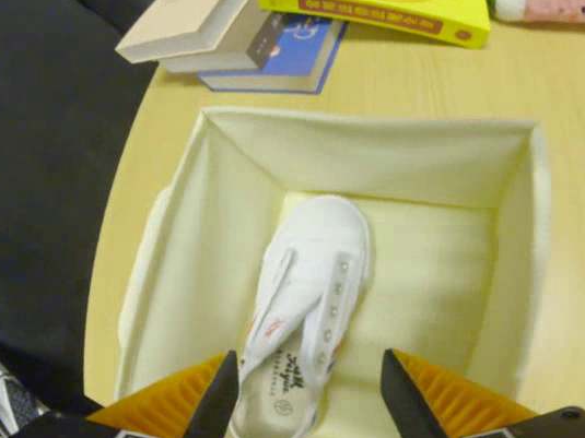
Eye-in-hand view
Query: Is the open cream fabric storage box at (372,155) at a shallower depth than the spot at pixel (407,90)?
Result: yes
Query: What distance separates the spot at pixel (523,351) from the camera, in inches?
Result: 4.3 in
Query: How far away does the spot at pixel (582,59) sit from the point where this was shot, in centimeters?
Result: 26.4 cm
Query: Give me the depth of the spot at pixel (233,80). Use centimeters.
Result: 38.7 cm
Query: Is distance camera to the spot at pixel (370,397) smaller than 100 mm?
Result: no
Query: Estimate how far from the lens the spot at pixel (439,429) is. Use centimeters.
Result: 8.0 cm
